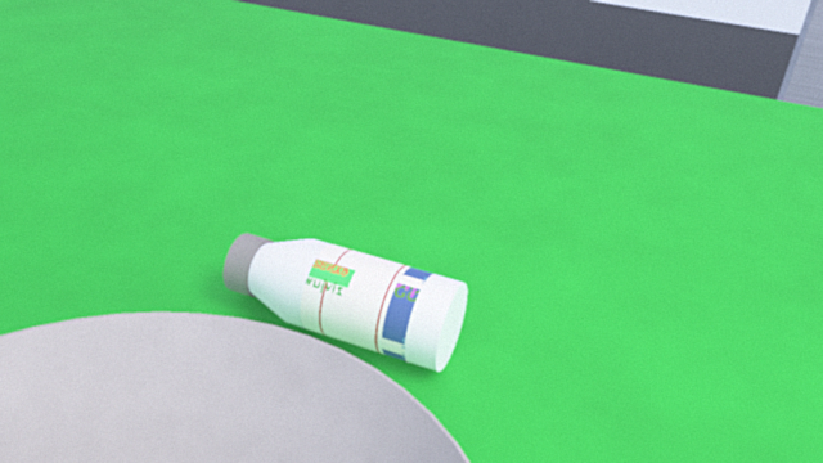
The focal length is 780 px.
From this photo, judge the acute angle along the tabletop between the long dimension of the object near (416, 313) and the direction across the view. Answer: 22°.
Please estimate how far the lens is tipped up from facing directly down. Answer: 58°.
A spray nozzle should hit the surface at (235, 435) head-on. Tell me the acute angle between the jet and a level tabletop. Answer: 38°.
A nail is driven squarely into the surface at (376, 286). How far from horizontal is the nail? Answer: 60°.
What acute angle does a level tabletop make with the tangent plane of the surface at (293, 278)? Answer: 51°.
